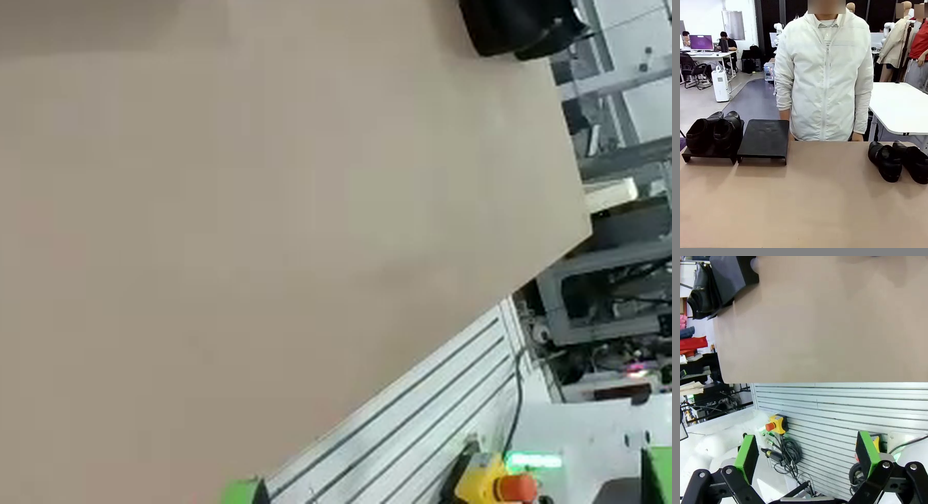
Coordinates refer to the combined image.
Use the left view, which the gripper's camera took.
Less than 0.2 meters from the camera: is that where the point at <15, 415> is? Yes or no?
no
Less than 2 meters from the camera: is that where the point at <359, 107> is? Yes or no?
yes
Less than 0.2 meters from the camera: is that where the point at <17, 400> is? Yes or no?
no
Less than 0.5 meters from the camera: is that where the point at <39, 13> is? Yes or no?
yes
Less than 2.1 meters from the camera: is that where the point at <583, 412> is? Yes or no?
yes
